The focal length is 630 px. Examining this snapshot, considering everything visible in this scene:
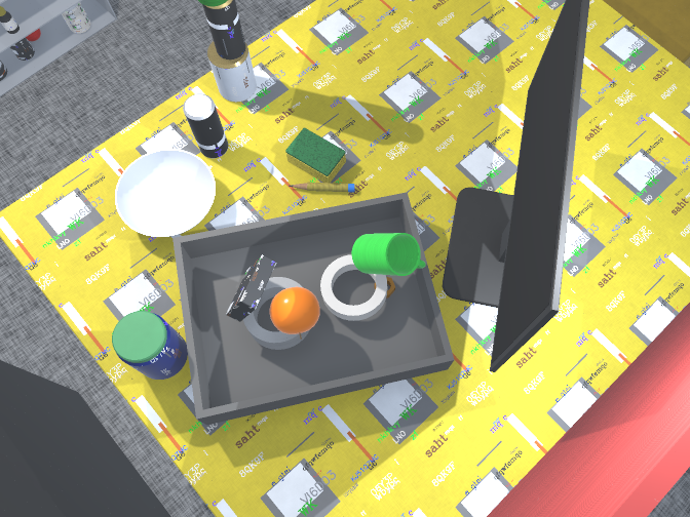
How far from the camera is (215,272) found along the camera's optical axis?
1.117 m

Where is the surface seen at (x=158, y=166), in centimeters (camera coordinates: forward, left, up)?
(116.9, 33.7, 16.6)

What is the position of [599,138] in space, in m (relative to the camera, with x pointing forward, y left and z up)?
(1.209, -0.494, 0.232)

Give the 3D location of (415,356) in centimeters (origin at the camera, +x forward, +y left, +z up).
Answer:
(105.7, -11.8, -16.4)

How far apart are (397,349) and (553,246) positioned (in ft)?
1.471

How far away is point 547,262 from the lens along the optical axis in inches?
26.84

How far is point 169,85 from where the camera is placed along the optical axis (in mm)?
2369

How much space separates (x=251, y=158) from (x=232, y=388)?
430 mm

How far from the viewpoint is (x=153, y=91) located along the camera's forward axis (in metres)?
2.360

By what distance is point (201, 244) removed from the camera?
108.3cm

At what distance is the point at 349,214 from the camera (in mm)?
1098

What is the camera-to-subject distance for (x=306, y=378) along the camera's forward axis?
1.047 meters

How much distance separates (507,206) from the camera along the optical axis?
3.764 ft

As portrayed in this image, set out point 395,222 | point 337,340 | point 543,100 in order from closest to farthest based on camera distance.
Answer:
point 543,100, point 337,340, point 395,222

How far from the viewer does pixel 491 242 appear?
44.18 inches

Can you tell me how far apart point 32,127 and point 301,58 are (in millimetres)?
1447

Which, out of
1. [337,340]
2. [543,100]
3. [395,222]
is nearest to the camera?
[543,100]

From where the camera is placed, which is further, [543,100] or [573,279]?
[573,279]

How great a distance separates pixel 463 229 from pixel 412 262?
0.184 metres

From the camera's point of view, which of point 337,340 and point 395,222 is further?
point 395,222

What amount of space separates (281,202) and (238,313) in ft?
0.857

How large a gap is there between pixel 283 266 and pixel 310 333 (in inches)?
5.19
